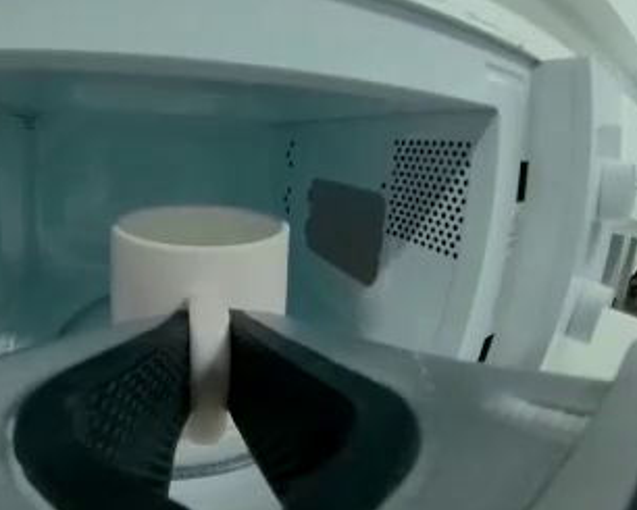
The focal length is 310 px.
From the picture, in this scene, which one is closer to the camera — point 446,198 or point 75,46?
point 75,46

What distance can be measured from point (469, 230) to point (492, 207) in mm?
18

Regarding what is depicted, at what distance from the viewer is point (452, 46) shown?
0.389 ft

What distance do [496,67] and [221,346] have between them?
177 millimetres

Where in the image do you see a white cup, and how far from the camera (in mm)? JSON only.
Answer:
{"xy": [200, 259], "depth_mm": 112}

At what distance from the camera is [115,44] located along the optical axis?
0.058m

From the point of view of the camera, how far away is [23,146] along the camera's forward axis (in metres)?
0.209

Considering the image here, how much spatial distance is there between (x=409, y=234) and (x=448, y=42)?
12.3cm

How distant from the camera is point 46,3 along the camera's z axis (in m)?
0.043

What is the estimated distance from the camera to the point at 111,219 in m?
0.297

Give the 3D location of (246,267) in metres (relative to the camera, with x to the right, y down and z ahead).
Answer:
(-0.027, 0.005, 0.121)

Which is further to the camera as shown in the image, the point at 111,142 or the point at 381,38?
the point at 111,142

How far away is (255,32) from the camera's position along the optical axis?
7.6cm

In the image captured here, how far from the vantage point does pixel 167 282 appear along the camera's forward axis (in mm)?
112

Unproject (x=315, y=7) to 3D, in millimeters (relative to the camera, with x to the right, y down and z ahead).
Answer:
(4, -77, 82)

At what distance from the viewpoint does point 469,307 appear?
18.4 cm

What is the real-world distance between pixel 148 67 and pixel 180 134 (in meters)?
0.260

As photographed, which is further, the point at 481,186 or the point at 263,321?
the point at 481,186
